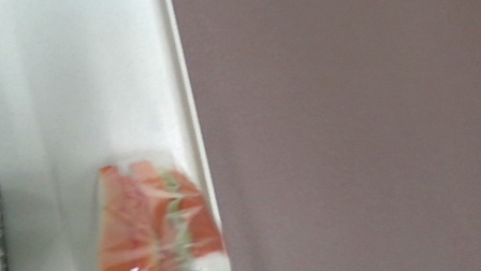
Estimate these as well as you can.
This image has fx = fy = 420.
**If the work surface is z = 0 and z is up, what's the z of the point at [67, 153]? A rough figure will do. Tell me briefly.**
It's 0 centimeters up.

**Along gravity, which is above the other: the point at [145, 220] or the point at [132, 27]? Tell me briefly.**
It's the point at [145, 220].

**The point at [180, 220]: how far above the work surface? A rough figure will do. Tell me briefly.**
It's 3 centimeters up.

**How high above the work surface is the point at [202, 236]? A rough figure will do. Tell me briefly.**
Its height is 3 centimeters.

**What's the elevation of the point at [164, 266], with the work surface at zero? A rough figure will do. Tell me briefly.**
It's 3 centimeters up.

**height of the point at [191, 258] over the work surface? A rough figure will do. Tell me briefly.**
It's 3 centimeters up.

